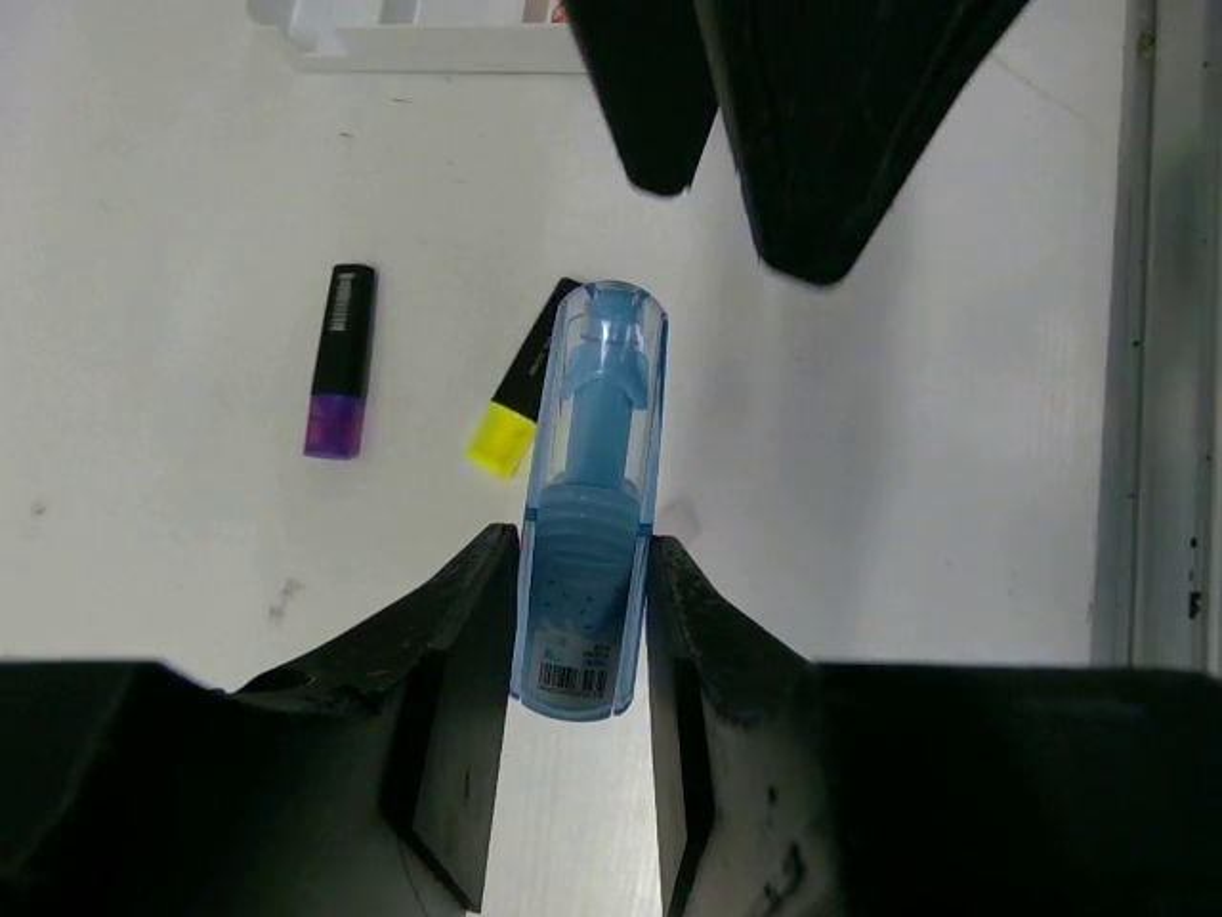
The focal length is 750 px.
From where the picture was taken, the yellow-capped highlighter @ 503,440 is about 36.6 cm away.
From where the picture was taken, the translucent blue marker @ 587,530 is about 14.0 cm away.
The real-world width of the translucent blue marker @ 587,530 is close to 2.5 cm.
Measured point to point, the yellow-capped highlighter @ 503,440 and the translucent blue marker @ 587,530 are 23.3 cm apart.
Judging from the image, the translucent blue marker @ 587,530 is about 8.1 cm long.
